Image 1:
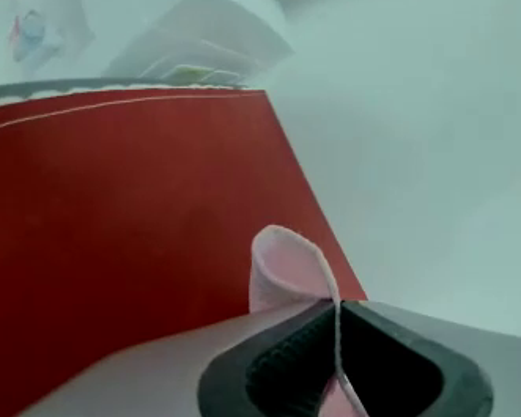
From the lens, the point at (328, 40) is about 0.326 m away.
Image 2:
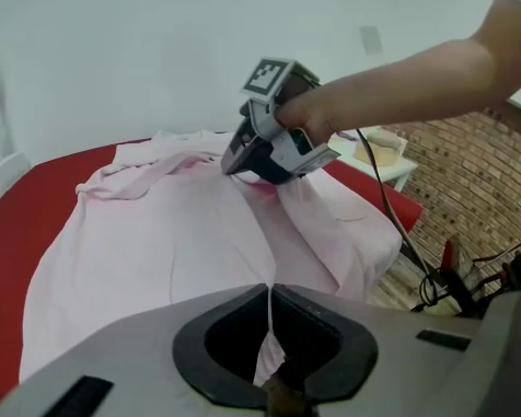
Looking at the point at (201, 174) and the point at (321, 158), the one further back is the point at (201, 174).
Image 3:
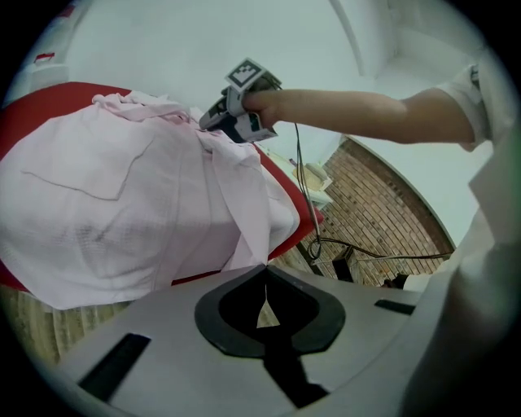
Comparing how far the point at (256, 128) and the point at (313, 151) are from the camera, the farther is the point at (313, 151).
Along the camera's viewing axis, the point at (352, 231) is 1.124 m out.
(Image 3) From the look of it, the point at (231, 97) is 0.177 m from the camera.
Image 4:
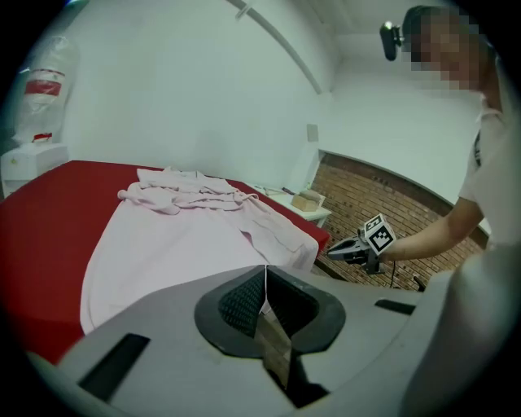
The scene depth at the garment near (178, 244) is 0.186 m.
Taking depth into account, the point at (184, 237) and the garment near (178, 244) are 0.022 m apart.
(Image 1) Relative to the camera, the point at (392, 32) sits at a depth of 0.285 m.
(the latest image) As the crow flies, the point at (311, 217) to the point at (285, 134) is 0.881 m.
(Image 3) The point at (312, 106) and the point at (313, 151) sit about 1.280 m from each other.
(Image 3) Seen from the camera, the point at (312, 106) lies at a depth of 0.163 m.
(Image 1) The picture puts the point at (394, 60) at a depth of 0.305 m.
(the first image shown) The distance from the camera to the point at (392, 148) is 0.369 m.
